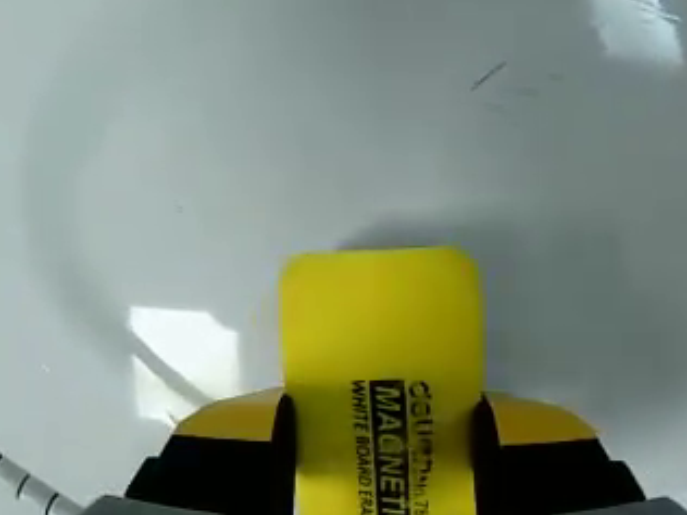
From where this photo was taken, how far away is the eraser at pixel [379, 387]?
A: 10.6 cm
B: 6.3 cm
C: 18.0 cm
A: 10.6 cm
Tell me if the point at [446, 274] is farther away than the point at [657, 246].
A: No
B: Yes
A: No
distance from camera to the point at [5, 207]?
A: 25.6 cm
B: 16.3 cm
B: 16.3 cm
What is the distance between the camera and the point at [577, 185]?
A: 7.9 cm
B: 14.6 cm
B: 14.6 cm
